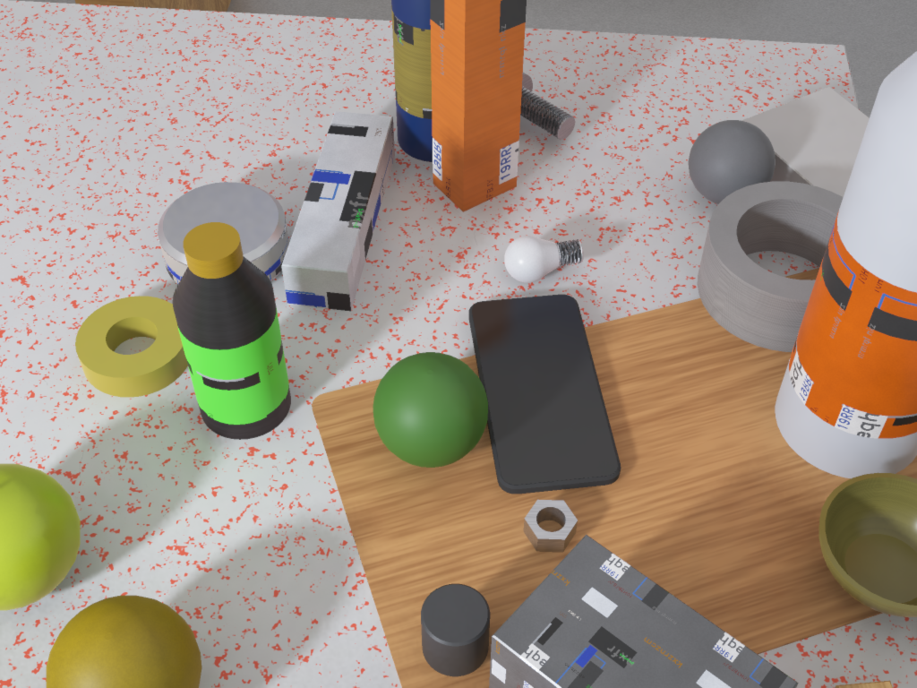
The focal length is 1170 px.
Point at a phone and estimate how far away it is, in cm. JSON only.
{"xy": [542, 395], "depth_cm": 71.6}
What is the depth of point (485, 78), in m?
0.764
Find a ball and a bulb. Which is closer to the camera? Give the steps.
Ball: at (430, 409), depth: about 64.3 cm
Bulb: at (539, 257), depth: about 77.2 cm
Compare the depths: 64.3 < 77.2
Closer to the camera: ball
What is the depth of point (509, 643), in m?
0.547
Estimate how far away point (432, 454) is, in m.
0.653
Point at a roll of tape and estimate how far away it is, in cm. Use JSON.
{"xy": [763, 227], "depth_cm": 79.5}
